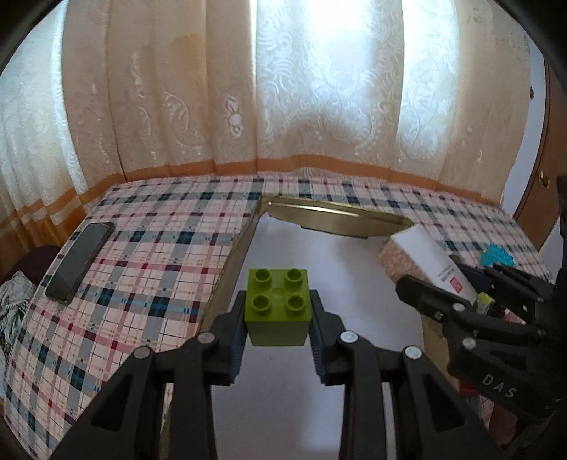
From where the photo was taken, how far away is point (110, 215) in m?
0.311

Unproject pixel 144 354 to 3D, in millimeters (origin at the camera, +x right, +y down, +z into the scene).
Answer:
(-49, 41, 61)

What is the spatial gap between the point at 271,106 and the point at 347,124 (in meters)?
0.144

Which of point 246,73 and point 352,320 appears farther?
point 246,73

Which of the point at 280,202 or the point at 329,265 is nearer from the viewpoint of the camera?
the point at 329,265

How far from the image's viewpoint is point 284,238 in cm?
26.1

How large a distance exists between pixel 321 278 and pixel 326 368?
0.522 feet

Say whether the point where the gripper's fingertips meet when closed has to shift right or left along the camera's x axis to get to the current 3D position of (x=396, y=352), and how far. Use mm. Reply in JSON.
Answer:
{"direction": "right", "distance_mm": 48}

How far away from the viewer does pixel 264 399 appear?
133 millimetres

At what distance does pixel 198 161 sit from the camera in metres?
0.395

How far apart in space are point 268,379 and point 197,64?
0.437 m

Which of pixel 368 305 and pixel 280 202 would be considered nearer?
pixel 368 305

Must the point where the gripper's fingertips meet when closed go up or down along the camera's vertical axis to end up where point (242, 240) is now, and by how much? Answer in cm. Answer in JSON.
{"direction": "up", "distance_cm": 3.6}

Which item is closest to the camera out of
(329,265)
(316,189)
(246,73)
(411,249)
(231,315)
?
(231,315)

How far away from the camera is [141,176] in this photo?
402mm

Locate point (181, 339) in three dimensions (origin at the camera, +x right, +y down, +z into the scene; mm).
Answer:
(-88, 90, 172)

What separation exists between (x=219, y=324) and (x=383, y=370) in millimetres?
71

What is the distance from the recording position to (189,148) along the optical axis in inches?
14.74

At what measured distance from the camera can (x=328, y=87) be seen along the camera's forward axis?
31.3cm

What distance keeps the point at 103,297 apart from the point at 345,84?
19.25 inches

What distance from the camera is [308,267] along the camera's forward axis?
0.233m

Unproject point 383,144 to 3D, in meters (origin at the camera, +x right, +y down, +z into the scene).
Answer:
(0.210, -0.193, 0.361)

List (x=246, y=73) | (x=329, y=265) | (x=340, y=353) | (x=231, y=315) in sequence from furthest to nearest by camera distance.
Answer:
(x=246, y=73) → (x=329, y=265) → (x=231, y=315) → (x=340, y=353)

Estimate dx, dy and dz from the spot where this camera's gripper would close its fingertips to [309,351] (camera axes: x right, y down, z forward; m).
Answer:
(0.028, 0.058, 0.035)

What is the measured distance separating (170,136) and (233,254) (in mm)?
318

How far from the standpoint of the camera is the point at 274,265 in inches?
9.11

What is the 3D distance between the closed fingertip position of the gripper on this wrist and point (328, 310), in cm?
8.7
